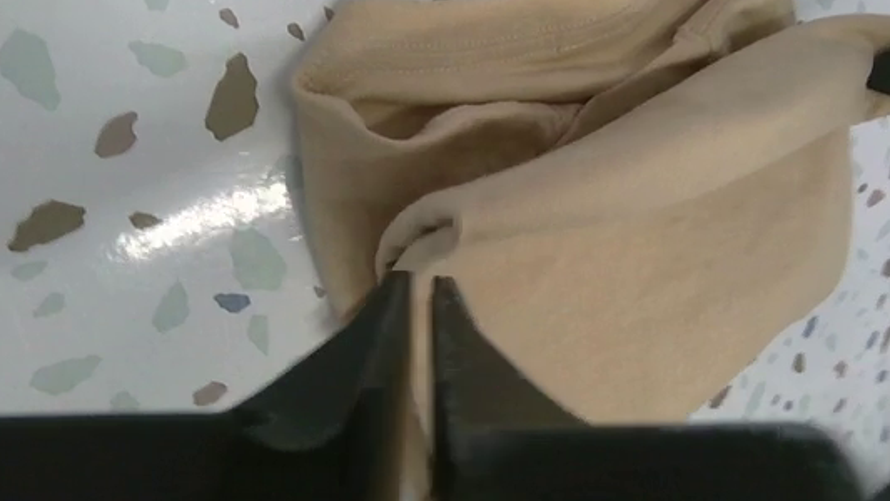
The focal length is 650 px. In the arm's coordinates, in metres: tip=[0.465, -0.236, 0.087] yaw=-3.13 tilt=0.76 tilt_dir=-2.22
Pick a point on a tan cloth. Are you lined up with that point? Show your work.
Tan cloth: pixel (615, 147)
Going straight down, the gripper lands at: (322, 209)
Gap right in the image ≈ 0.078 m
Gap up in the image ≈ 0.019 m
Image right, in the arm's axes = (cos(yaw), sin(yaw)) = (cos(-3.13), sin(-3.13)) = (-1.000, -0.012)
Image up, in the arm's axes = (-sin(yaw), cos(yaw)) = (0.012, -1.000)
Move = gap right × image right + gap up × image up = 0.078 × (-1.000, -0.012) + 0.019 × (0.012, -1.000) = (-0.078, -0.020) m
Target = tip + move = (0.465, -0.236) + (-0.078, -0.020) = (0.387, -0.256) m
Distance to move = √((-0.078)² + (-0.020)²) = 0.081 m
Lined up (within 0.02 m)? 0.081 ≥ 0.02, so no
